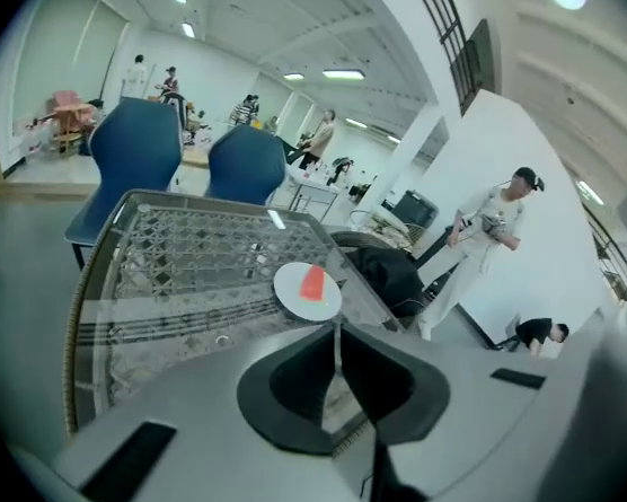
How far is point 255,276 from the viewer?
0.365 m

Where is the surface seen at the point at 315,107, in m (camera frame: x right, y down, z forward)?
(-0.075, -5.655, 5.479)

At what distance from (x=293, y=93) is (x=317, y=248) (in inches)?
282.37

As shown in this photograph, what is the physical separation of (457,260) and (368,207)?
1.709 meters

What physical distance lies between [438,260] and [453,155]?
95.35 inches

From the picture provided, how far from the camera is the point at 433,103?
162.7 centimetres

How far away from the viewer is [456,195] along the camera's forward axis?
225.1 cm

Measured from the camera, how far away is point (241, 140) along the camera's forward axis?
2.676 feet

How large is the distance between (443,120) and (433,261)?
249.9 cm

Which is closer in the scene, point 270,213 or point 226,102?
point 270,213

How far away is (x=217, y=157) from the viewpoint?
31.47 inches

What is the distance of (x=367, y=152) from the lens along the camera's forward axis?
5.533 metres

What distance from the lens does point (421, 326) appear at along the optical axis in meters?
1.540

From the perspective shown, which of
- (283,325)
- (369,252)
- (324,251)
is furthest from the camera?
(369,252)

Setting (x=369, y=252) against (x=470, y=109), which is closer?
(x=369, y=252)

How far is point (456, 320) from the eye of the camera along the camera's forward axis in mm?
2175

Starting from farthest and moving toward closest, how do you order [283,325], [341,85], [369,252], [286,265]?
1. [341,85]
2. [369,252]
3. [286,265]
4. [283,325]

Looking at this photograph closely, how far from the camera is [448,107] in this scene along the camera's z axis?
1.646 m

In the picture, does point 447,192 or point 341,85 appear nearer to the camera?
point 447,192

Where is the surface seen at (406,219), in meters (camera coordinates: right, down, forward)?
(1.423, -0.480, 2.348)

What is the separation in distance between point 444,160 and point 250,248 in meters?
3.591

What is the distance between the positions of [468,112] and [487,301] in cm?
360.8

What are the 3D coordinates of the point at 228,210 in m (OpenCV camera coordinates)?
(-0.259, -0.120, 0.487)
